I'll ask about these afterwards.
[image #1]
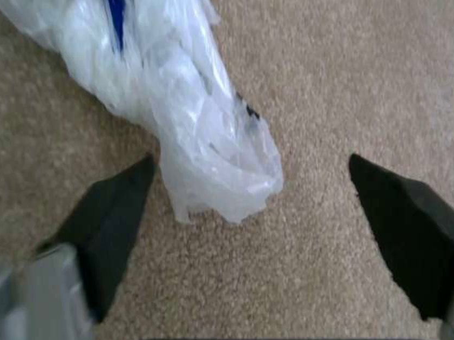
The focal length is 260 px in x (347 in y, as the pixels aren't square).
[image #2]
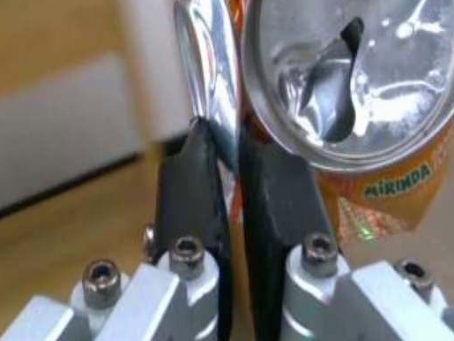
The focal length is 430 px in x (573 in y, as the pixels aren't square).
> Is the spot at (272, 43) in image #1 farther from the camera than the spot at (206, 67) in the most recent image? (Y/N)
Y
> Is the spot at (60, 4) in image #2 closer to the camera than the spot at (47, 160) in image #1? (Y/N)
N
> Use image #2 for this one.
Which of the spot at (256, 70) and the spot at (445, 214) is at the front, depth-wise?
The spot at (256, 70)
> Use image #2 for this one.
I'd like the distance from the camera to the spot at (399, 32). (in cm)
14.3 centimetres
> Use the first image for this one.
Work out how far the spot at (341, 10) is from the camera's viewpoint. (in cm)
30.3 centimetres
